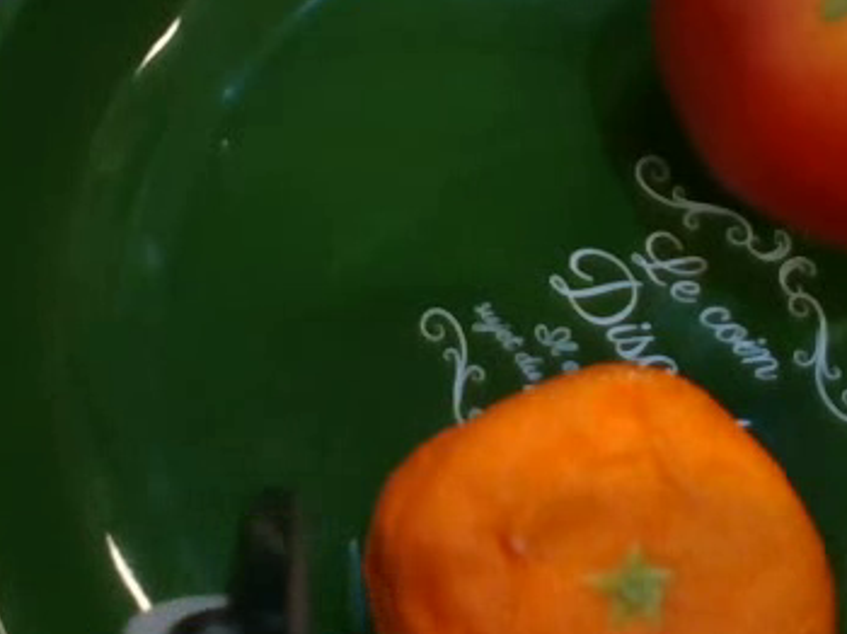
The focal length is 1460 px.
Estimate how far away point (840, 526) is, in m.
0.229
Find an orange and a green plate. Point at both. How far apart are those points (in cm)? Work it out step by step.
Orange: at (598, 574), depth: about 18.1 cm
Green plate: at (298, 160), depth: about 25.1 cm
Difference across the image: about 6.9 cm
Depth difference = 25.1 - 18.1 = 7.0 cm
Total distance = sqrt(difference across the image^2 + depth difference^2) = sqrt(6.9^2 + 7.0^2) = 9.8 cm
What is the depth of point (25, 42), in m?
0.232
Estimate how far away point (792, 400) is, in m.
0.235
